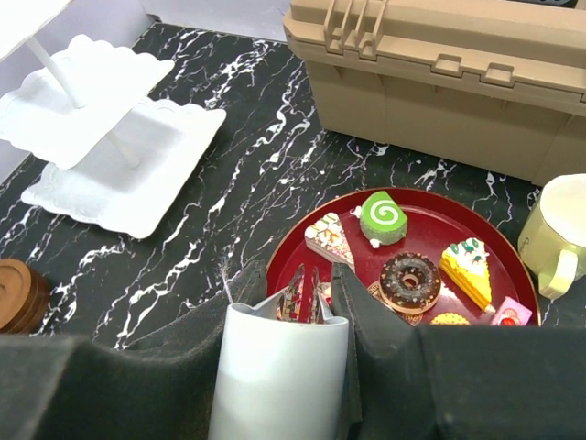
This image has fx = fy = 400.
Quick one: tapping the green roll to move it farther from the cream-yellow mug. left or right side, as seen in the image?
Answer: Right.
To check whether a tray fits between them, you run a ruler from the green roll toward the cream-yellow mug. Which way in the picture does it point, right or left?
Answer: Right.
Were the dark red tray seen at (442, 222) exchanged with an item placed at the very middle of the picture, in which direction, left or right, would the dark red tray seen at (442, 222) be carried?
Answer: Left.
